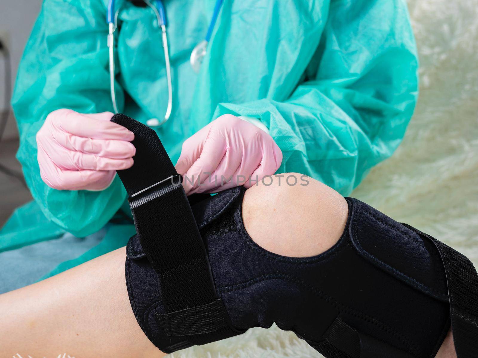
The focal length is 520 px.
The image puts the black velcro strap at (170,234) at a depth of four hundred forty-eight millimetres.
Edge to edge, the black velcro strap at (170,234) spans fifty millimetres.
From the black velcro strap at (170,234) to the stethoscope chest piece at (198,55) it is two hundred eighty-eight millimetres.
